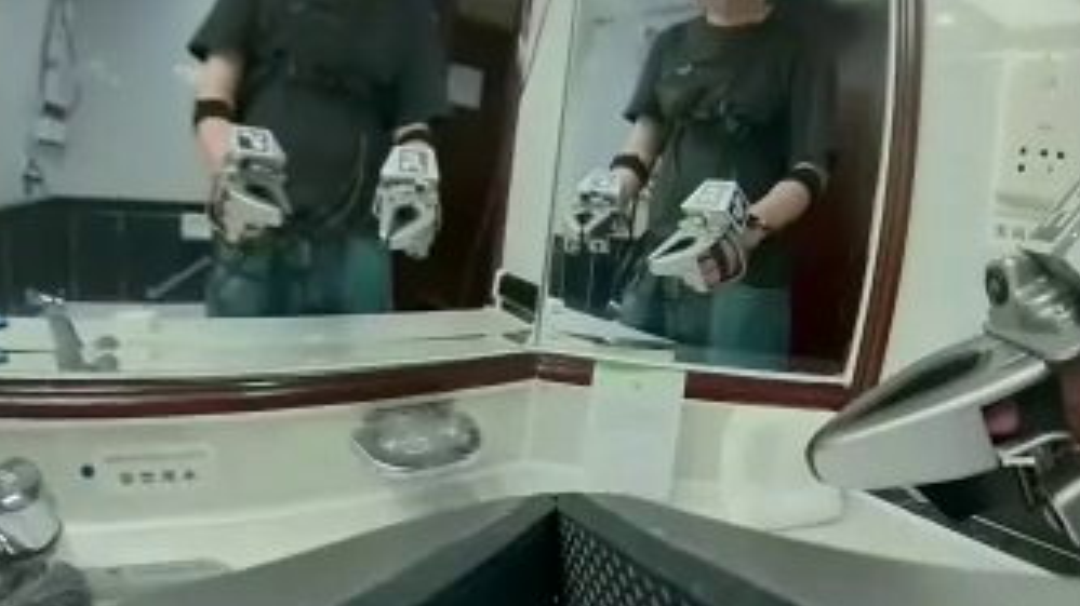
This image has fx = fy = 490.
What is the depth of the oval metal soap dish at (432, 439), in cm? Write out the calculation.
True size ≈ 10.4 cm
Opposite edges: (358, 447), (477, 430)
Apparent size = √((477 - 358)² + (447 - 430)²) = 120 px
Depth = focal length × true size / apparent size = 490 × 10.4 / 120 = 42.5 cm
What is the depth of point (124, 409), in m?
0.298
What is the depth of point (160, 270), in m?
1.985
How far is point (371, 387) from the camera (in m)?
0.413
